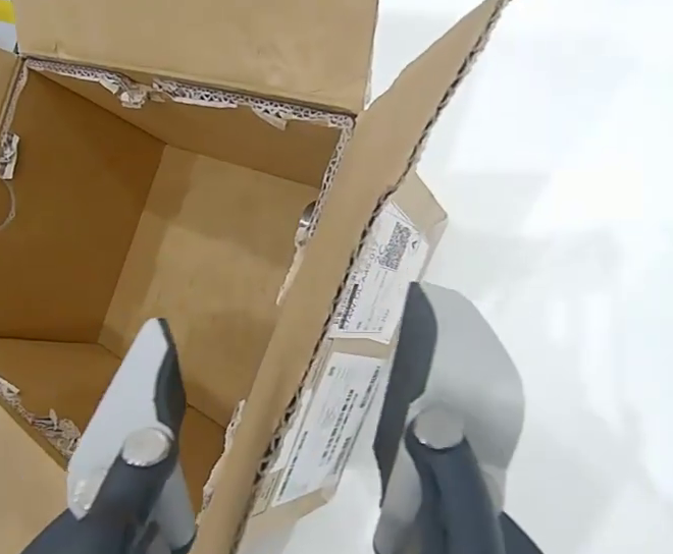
- pixel column 59, row 306 depth from viewpoint: 44 centimeters
- pixel column 575, row 194 depth from viewpoint: 33 centimeters
- lens-to-pixel column 241, row 7 distance: 23 centimeters
- sensor-to-pixel column 459, row 119 distance: 37 centimeters
- pixel column 130, row 476 vs pixel column 39, row 71 nearer: Pixel column 130, row 476
- pixel column 88, row 460 depth (from camera): 8 centimeters
